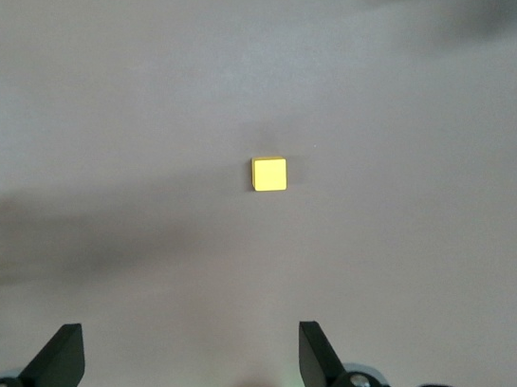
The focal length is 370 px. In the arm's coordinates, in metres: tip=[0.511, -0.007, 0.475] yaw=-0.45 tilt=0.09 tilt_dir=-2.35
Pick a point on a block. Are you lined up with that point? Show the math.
Block: pixel (268, 174)
Where the gripper would land: (214, 175)
Offset right in the picture ≈ 0.087 m
Offset up in the picture ≈ 0.008 m
Picture right, in the arm's axes = (cos(yaw), sin(yaw)) = (cos(-0.45), sin(-0.45)) = (0.900, -0.435)
Picture up, in the arm's axes = (-sin(yaw), cos(yaw)) = (0.435, 0.900)
Move = offset right × picture right + offset up × picture up = 0.087 × (0.900, -0.435) + 0.008 × (0.435, 0.900) = (0.082, -0.031) m
New position = tip + move = (0.511, -0.007) + (0.082, -0.031) = (0.593, -0.038) m
Distance to move = √(0.082² + (-0.031)²) = 0.088 m
Lined up (within 0.02 m)? 0.088 ≥ 0.02, so no
